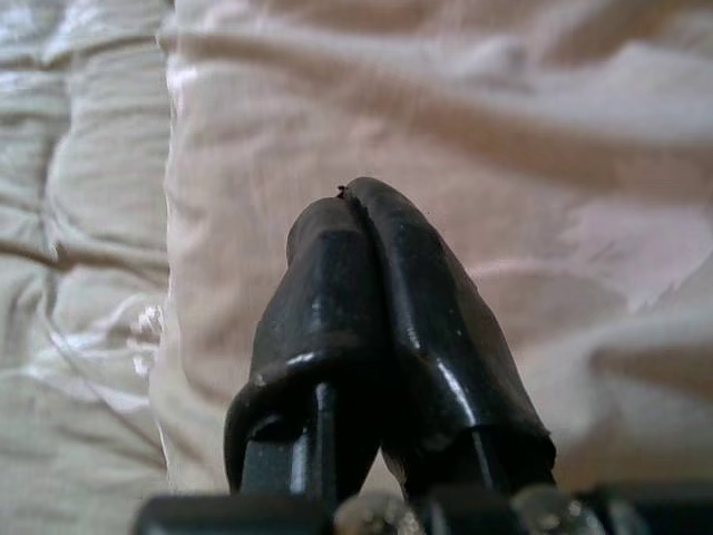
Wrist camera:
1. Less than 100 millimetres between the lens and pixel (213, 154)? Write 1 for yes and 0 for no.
0
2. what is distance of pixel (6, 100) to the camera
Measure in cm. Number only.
38.6
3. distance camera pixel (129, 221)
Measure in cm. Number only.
32.4
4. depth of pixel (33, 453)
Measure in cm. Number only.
25.9
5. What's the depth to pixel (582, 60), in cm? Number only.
19.5
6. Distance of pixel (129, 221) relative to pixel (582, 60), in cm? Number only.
30.1
